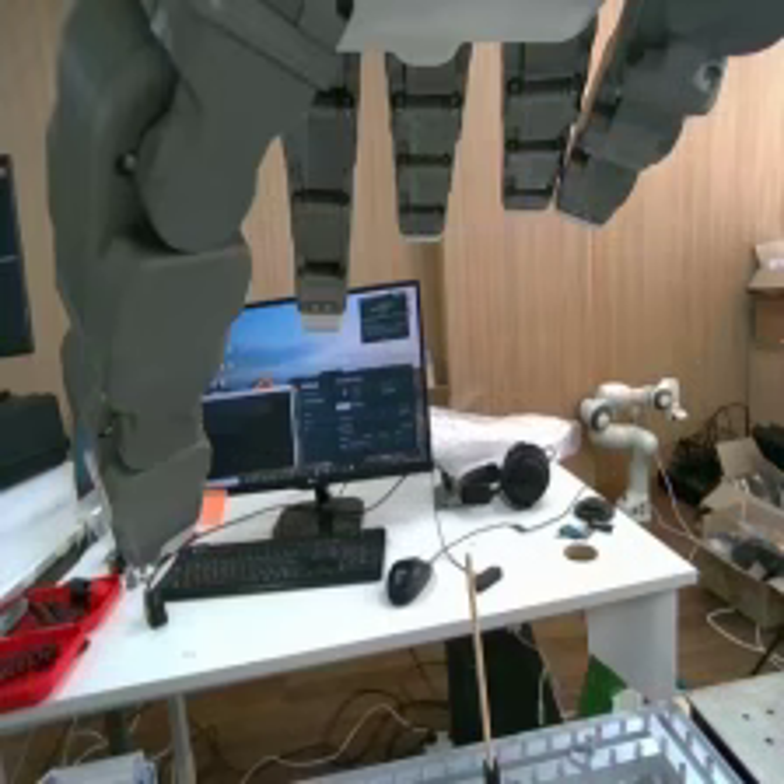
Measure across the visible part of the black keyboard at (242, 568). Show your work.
Physical size ~ 42.9 cm
Opposite edges: (167, 577), (383, 554)
Size in pixels = sqrt((383 - 167)**2 + (577 - 554)**2) = 217 px
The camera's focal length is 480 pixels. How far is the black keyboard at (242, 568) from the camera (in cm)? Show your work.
Depth = focal length * physical size / size in pixels = 480 * 42.9 / 217 = 94.9 cm
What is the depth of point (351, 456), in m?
1.08
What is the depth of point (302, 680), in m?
1.80
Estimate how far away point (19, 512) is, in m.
1.09
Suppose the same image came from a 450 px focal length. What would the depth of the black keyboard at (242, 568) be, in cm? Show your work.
Depth = focal length * physical size / size in pixels = 450 * 42.9 / 217 = 89.0 cm
